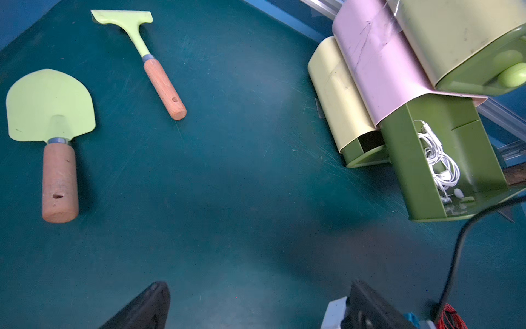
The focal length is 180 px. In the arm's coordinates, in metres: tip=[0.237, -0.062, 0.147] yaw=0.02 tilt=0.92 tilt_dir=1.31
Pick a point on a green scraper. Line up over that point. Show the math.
Green scraper: pixel (48, 101)
Going straight down, the gripper lands at: (221, 265)
Offset right in the picture ≈ -0.212 m
Offset up in the picture ≈ 0.167 m
Picture right, in the arm's axes = (cos(yaw), sin(yaw)) = (cos(0.02), sin(0.02)) = (1.000, 0.020)
Picture up, in the arm's axes = (-sin(yaw), cos(yaw)) = (-0.020, 1.000)
Move = offset right * picture right + offset up * picture up = -0.212 * (1.000, 0.020) + 0.167 * (-0.020, 1.000) = (-0.215, 0.163) m
Target = tip + move = (0.237, -0.062) + (-0.215, 0.163) = (0.022, 0.101) m
Distance to move = sqrt((-0.215)^2 + 0.163^2) = 0.270 m
Lined up already (within 0.02 m)? 0.270 >= 0.02, so no
